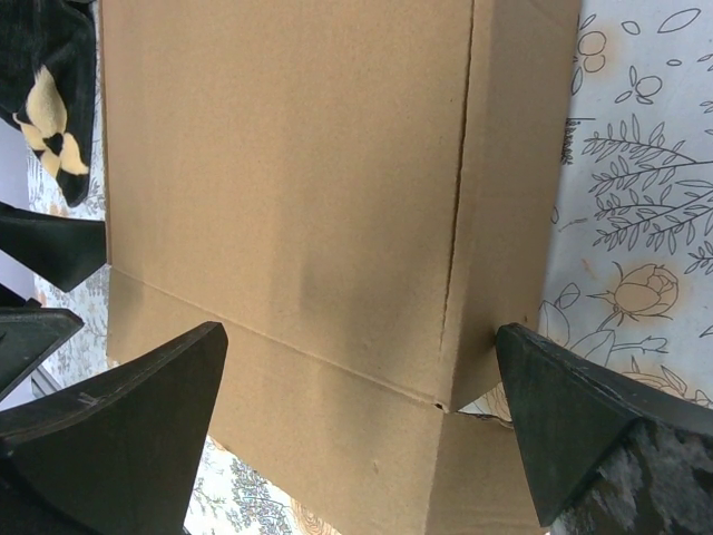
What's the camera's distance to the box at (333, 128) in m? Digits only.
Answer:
0.154
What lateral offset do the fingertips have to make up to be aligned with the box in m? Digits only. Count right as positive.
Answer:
-0.009
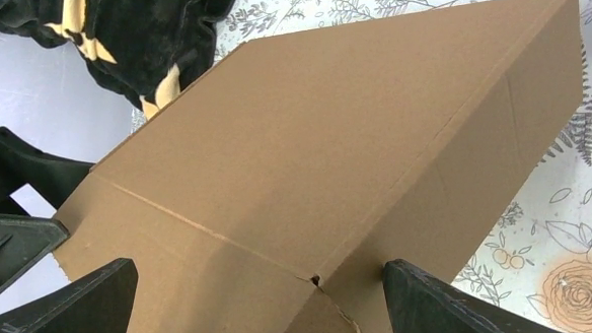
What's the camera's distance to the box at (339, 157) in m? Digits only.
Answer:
0.178
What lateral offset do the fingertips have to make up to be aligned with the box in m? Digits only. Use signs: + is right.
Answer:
0.032
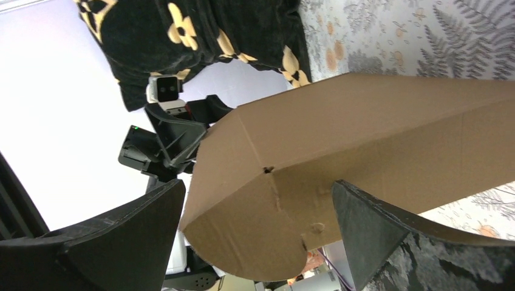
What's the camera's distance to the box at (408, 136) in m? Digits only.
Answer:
0.148
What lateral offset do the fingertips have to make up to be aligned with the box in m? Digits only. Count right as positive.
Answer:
0.085
